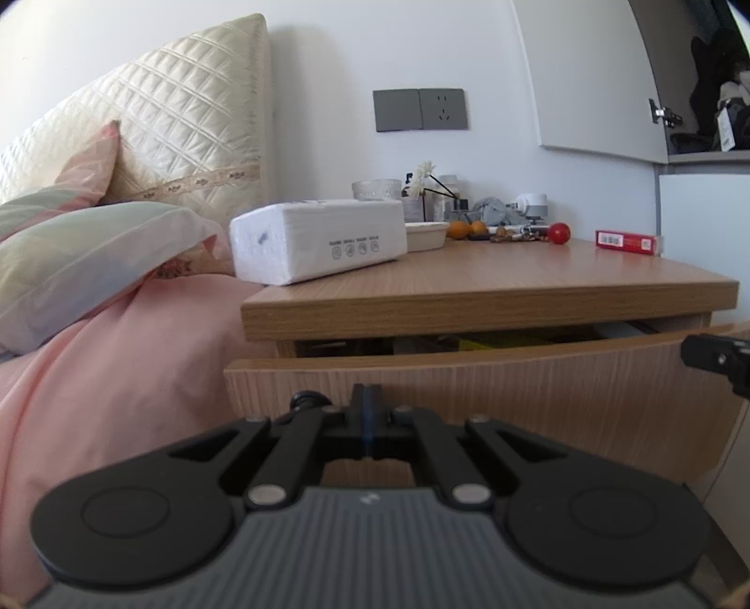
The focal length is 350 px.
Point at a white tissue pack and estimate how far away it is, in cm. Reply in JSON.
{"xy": [319, 241], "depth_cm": 25.0}
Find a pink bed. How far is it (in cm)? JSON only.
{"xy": [94, 366], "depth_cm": 18.7}
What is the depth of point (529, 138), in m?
0.570
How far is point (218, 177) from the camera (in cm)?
48.2
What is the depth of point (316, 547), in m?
0.045
